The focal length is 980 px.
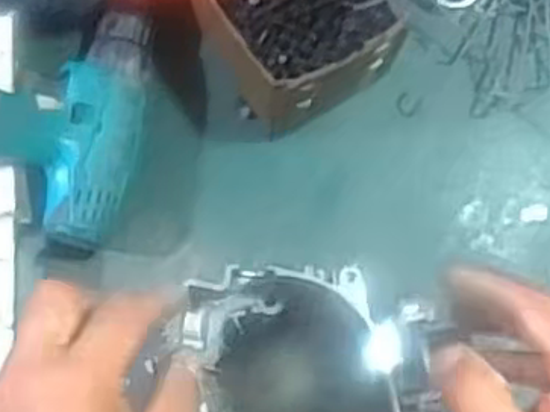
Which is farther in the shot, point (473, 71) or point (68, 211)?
point (473, 71)

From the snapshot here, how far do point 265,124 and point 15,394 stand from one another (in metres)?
0.351

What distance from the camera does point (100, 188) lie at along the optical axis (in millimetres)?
654

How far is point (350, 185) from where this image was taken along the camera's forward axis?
70.9cm

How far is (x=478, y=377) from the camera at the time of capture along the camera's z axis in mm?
416

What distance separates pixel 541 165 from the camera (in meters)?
0.710

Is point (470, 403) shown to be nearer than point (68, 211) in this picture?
Yes

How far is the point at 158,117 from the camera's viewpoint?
700mm

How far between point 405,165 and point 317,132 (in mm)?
66

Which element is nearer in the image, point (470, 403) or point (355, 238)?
point (470, 403)

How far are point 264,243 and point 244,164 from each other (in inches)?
2.28

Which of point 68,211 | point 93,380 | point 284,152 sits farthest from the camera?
point 284,152

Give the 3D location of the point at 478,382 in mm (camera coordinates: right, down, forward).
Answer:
(85, 74, 414)

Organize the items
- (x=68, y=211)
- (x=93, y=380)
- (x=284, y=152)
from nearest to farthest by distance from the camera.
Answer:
(x=93, y=380) < (x=68, y=211) < (x=284, y=152)

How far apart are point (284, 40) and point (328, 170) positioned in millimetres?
114

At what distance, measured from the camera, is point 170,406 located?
42.2 cm

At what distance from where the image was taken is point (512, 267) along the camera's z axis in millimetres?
695

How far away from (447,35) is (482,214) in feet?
0.414

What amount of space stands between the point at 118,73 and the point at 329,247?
191 mm

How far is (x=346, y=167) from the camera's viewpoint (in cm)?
70.8

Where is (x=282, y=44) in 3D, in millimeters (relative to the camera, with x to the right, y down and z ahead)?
(4, -100, 632)

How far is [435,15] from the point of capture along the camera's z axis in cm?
70.7

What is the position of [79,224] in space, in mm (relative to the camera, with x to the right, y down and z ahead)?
(-130, 12, 645)
